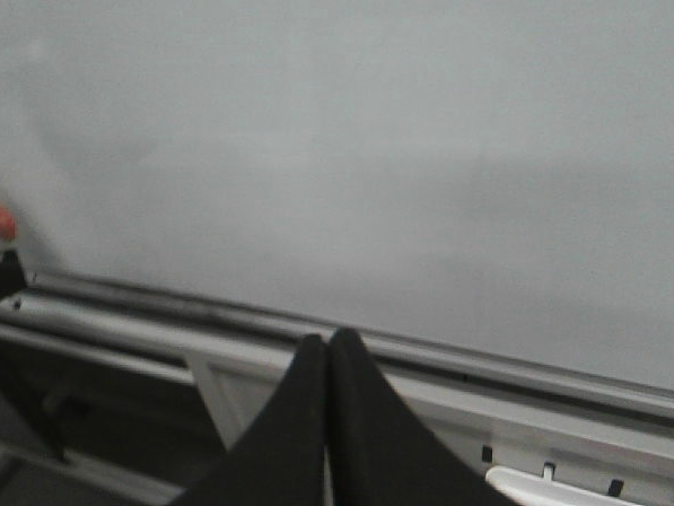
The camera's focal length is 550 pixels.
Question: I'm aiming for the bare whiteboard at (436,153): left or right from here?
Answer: Right

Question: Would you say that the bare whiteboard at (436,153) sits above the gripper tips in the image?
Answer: Yes

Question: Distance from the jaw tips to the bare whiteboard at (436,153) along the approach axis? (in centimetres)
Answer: Approximately 13.6 cm

